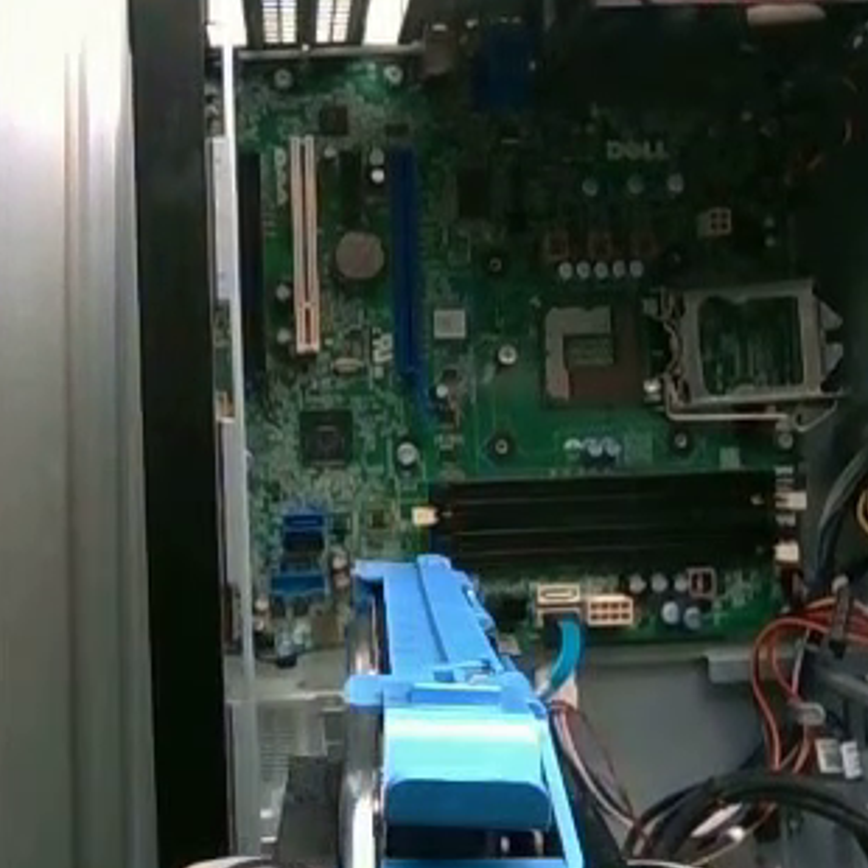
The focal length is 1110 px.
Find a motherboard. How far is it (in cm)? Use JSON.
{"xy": [539, 354], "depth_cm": 45.3}
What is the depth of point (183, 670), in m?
0.29
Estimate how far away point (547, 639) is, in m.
0.45
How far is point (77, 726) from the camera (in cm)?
45.7
